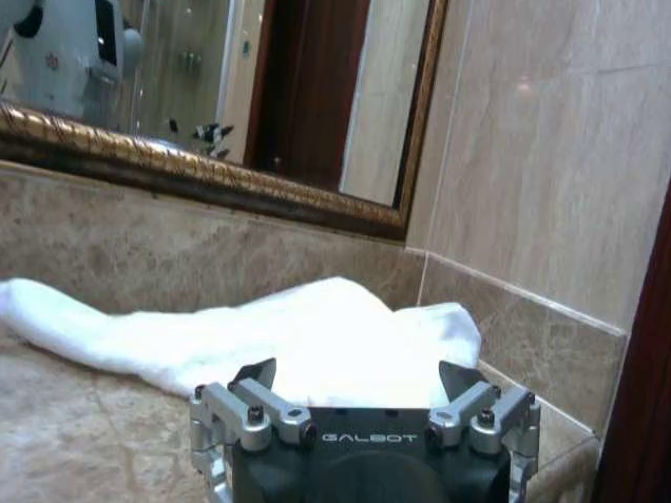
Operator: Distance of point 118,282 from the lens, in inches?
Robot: 16.3 inches
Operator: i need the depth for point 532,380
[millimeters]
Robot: 530 millimeters
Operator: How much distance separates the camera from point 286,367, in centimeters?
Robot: 35.5 centimeters
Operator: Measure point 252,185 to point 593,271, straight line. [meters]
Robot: 0.507 meters
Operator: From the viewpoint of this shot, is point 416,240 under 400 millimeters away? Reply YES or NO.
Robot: NO
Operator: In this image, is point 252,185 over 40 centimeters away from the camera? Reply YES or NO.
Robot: YES
